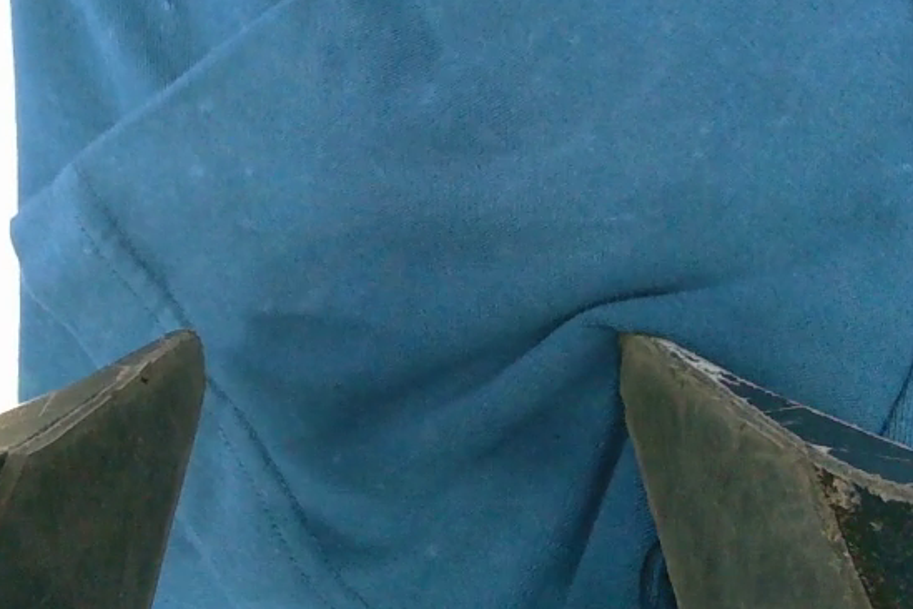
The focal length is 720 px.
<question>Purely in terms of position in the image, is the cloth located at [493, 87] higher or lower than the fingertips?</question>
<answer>Higher</answer>
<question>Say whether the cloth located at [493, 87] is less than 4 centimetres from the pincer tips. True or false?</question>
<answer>False</answer>
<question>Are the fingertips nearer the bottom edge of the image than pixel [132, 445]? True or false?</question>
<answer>False</answer>
